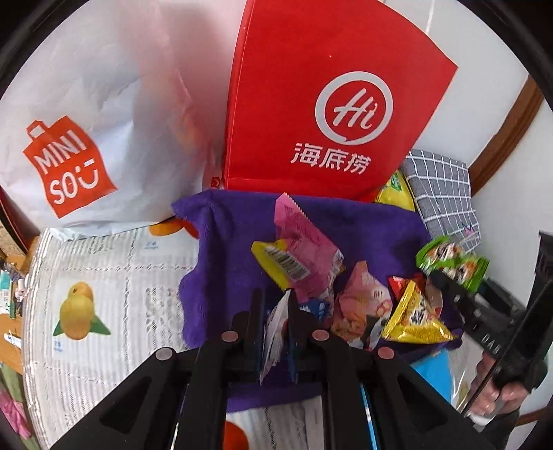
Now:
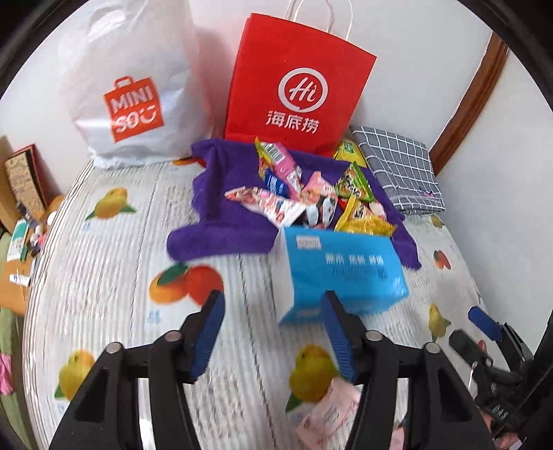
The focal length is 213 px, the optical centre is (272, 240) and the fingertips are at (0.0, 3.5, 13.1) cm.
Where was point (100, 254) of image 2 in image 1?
[85, 395]
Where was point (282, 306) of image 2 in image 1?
out of view
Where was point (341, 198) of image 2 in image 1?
[393, 277]
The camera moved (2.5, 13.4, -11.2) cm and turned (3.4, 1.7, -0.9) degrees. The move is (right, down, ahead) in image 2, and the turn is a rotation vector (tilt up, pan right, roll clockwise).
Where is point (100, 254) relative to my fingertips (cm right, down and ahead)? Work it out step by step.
In image 1: (85, 395)
Lens distortion: too large to triangulate
Depth by eye ~ 19.7 cm
Right of the camera ~ -21.1 cm
Down from the camera ~ 1.8 cm
Offset = (right, down, depth) - fingertips = (-21.1, 1.8, 19.7) - (0.0, 3.5, 13.1) = (-21.1, -1.7, 6.6) cm
Between the fingers? no
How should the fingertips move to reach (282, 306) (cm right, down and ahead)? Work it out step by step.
In image 1: out of view, so can't triangulate
Depth by eye ~ 20.0 cm
Right of the camera ~ 1.0 cm
Down from the camera ~ 6.4 cm
Offset = (right, down, depth) - fingertips = (1.0, 6.4, 20.0) - (0.0, 3.5, 13.1) = (1.0, 2.9, 6.9) cm
Between the fingers? no
